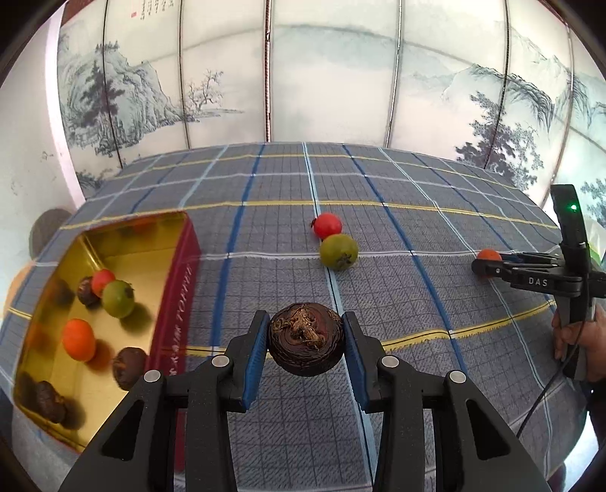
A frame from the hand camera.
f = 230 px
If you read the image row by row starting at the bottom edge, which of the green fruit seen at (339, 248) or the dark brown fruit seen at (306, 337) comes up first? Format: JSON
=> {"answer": "the dark brown fruit"}
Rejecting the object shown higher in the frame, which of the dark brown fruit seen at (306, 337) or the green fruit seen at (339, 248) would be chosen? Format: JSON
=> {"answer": "the dark brown fruit"}
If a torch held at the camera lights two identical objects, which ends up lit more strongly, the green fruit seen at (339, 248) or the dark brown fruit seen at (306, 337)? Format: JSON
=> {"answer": "the dark brown fruit"}
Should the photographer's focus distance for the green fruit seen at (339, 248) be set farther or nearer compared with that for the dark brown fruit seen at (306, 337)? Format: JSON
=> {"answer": "farther"}
